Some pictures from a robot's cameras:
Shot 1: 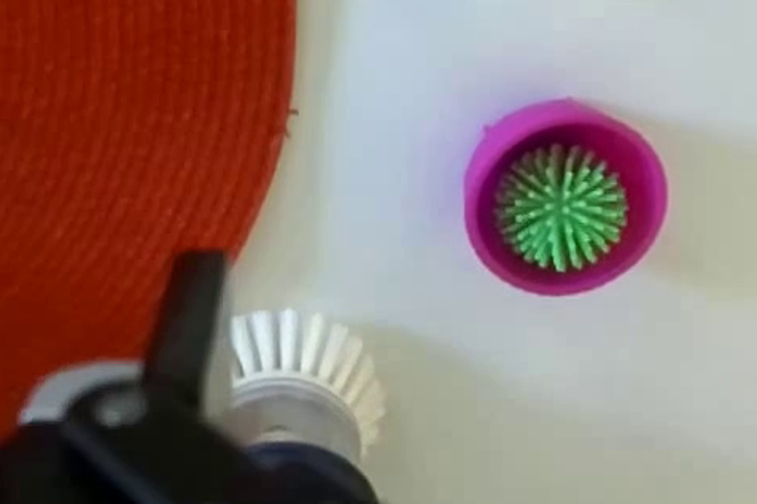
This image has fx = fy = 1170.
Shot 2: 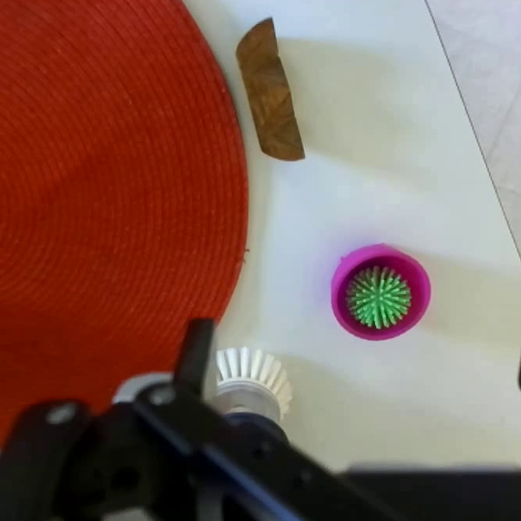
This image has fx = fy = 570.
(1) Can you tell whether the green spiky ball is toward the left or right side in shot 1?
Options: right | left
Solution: right
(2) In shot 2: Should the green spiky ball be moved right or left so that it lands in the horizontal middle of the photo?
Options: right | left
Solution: left
